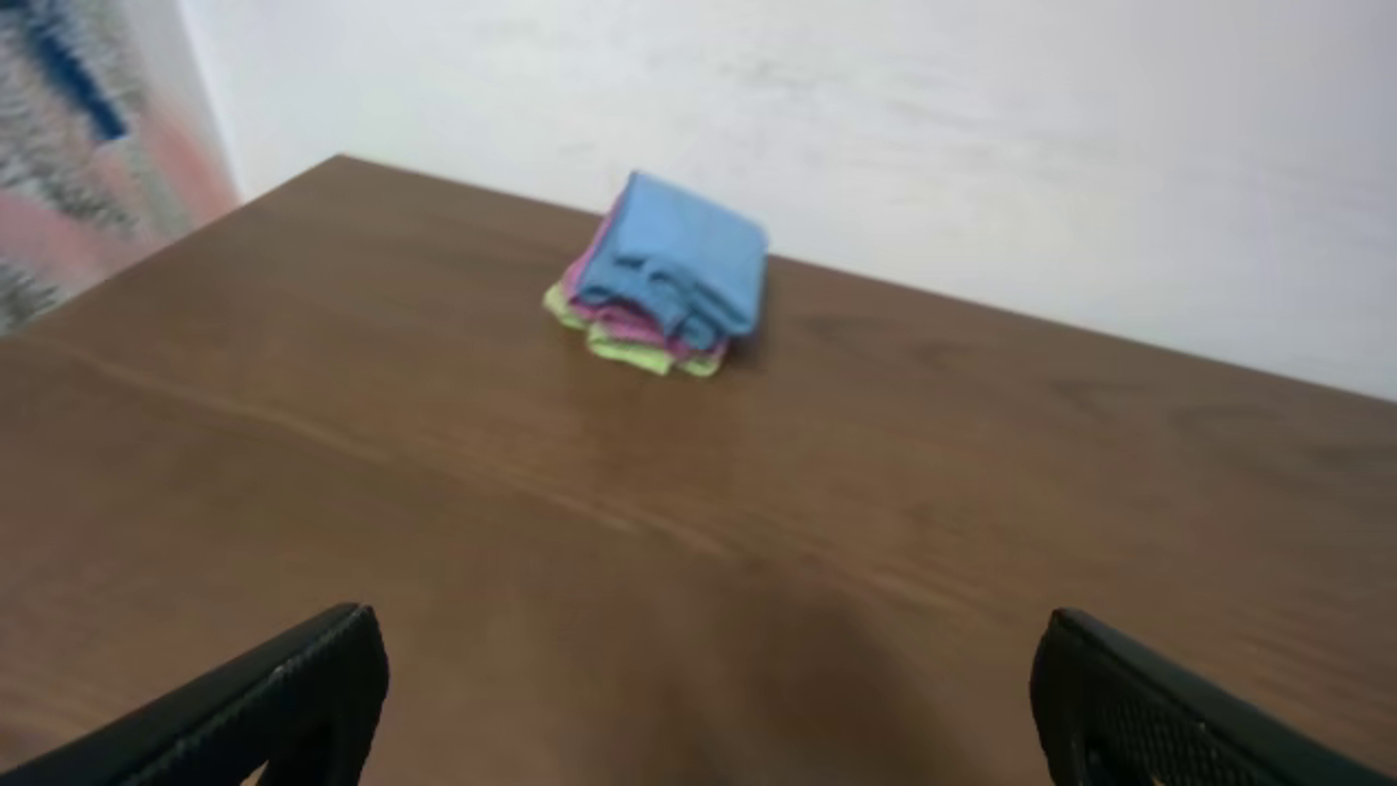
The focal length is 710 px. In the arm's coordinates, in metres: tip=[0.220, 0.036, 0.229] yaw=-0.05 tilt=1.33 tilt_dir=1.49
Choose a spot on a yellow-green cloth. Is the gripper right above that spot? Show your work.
Yellow-green cloth: at (647, 356)
Where the gripper would land: below the picture
Gap right in the picture ~ -0.013 m
Gap up in the picture ~ 0.356 m
Picture right, in the arm's axes = (cos(yaw), sin(yaw)) = (cos(-0.05), sin(-0.05)) = (0.999, -0.050)
Picture up, in the arm's axes = (-sin(yaw), cos(yaw)) = (0.050, 0.999)
Move = gap right * picture right + gap up * picture up = -0.013 * (0.999, -0.050) + 0.356 * (0.050, 0.999) = (0.005, 0.356) m
Goal = tip + move = (0.220, 0.036) + (0.005, 0.356) = (0.225, 0.392) m
Length of the move = sqrt(0.005**2 + 0.356**2) = 0.356 m
Lined up (within 0.02 m)? 0.356 >= 0.02, so no
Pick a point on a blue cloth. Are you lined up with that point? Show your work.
Blue cloth: at (677, 263)
Where the gripper would land: below the picture
Gap right in the picture ~ 0.002 m
Gap up in the picture ~ 0.348 m
Picture right, in the arm's axes = (cos(yaw), sin(yaw)) = (cos(-0.05), sin(-0.05)) = (0.999, -0.050)
Picture up, in the arm's axes = (-sin(yaw), cos(yaw)) = (0.050, 0.999)
Move = gap right * picture right + gap up * picture up = 0.002 * (0.999, -0.050) + 0.348 * (0.050, 0.999) = (0.019, 0.348) m
Goal = tip + move = (0.220, 0.036) + (0.019, 0.348) = (0.239, 0.384) m
Length of the move = sqrt(0.019**2 + 0.348**2) = 0.349 m
Lined up (within 0.02 m)? 0.349 >= 0.02, so no
